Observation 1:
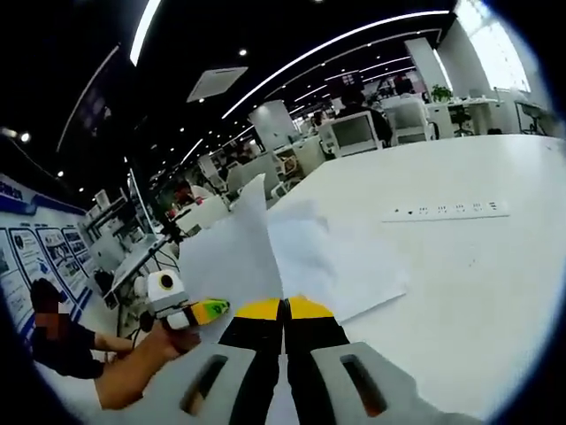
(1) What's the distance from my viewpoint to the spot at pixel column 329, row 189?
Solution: 626 millimetres
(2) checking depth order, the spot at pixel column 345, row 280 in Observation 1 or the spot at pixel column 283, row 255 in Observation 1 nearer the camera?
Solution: the spot at pixel column 345, row 280 in Observation 1
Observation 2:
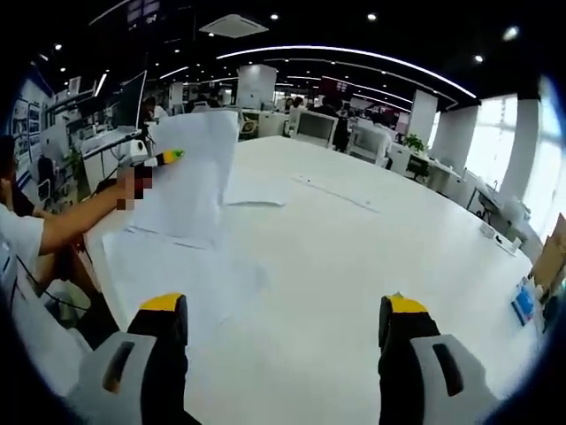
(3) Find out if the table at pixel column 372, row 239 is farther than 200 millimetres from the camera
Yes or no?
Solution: yes
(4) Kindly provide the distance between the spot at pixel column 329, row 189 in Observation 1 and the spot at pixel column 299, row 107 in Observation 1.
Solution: 5456 millimetres
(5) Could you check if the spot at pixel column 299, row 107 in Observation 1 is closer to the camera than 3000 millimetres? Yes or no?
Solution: no
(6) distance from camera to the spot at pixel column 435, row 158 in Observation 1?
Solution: 448 millimetres
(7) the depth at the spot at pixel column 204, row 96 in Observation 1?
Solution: 2780 millimetres
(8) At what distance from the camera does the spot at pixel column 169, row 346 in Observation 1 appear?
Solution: 211 millimetres
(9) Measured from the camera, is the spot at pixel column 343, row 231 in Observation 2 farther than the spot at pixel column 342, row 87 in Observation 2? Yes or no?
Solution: no
